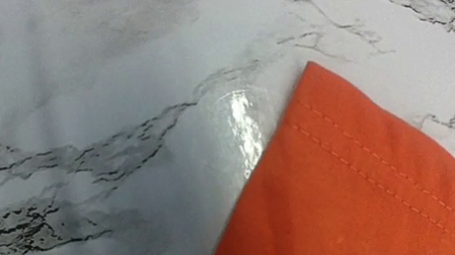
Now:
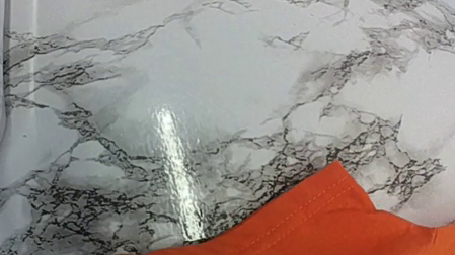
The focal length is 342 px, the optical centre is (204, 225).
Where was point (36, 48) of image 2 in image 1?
out of view
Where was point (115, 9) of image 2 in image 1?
[89, 71]
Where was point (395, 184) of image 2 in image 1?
out of view
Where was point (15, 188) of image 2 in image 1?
out of view
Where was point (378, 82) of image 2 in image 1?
out of view
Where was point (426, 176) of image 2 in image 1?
out of view
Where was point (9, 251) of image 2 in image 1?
out of view
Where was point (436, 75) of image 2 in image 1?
out of view
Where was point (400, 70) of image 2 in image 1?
out of view
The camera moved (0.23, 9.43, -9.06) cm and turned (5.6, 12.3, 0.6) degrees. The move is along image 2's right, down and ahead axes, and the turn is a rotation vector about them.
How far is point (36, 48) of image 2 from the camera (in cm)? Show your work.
Match in image 1: out of view, so can't triangulate
Depth by eye ≈ 16.4 cm
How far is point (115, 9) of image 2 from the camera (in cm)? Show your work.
Match in image 1: (89, 71)
Lens distortion: too large to triangulate
Depth by eye ≈ 17.2 cm
